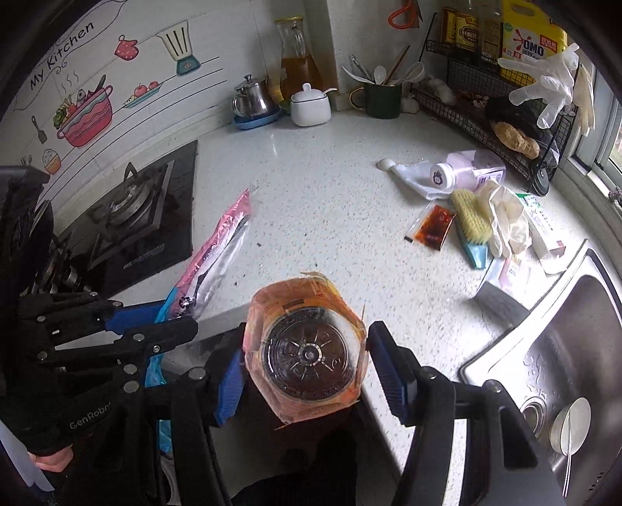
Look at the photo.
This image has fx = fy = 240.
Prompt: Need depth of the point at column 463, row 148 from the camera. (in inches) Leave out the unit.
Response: 14.0

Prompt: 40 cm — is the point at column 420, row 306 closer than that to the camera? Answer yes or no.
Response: Yes

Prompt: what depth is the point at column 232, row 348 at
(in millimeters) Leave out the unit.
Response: 95

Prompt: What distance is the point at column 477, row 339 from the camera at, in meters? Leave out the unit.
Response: 0.182

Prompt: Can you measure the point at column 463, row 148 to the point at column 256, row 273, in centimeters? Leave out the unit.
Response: 43.8

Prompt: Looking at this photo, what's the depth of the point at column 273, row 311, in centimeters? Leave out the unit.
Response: 11.2

